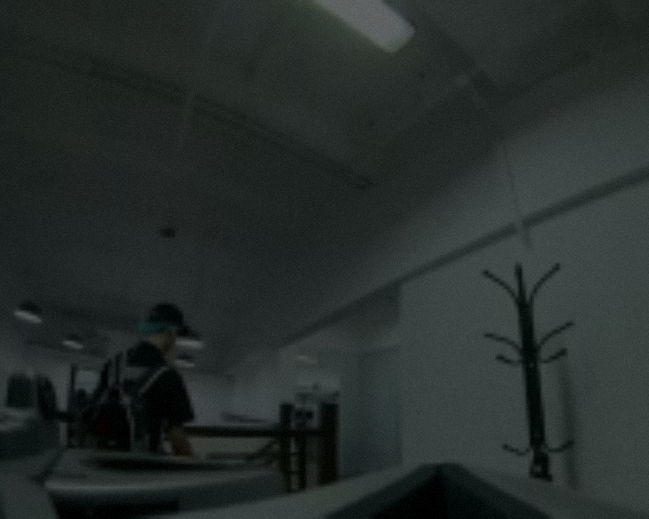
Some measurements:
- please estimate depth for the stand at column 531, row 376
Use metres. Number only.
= 0.80
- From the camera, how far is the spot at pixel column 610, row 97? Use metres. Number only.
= 1.06
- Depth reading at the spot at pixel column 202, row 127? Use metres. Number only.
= 3.28
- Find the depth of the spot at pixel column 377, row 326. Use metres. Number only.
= 6.02
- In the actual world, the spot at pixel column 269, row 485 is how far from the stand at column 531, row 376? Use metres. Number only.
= 1.06
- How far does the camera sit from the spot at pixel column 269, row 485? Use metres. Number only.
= 0.13
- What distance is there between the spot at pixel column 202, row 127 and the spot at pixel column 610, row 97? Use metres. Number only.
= 3.65
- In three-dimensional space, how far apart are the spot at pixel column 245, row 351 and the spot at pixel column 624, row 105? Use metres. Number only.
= 7.43
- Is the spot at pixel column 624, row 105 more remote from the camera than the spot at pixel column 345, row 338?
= No
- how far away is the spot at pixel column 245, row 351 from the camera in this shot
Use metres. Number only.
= 6.84
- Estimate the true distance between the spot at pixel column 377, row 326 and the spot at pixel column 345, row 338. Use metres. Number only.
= 0.91
